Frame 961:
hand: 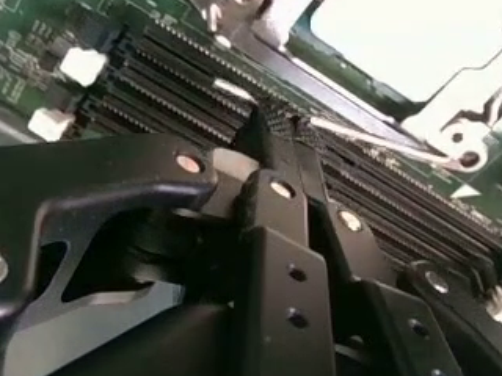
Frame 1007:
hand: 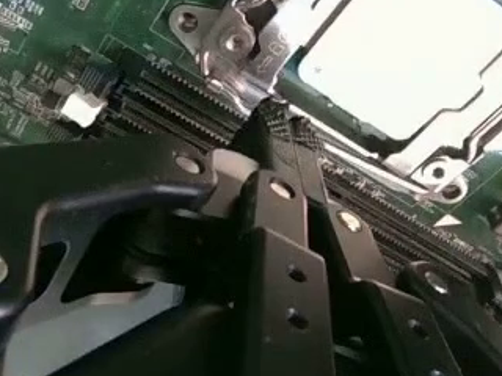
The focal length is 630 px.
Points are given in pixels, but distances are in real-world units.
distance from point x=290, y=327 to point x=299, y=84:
9.8cm
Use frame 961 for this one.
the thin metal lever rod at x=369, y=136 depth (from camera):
17.8cm
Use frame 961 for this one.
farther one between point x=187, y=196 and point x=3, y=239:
point x=187, y=196
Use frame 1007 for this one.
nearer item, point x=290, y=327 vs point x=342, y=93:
point x=290, y=327
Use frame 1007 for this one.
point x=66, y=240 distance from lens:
9.1cm
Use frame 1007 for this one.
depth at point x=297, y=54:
15.9cm
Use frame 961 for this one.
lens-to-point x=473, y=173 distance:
18.5cm
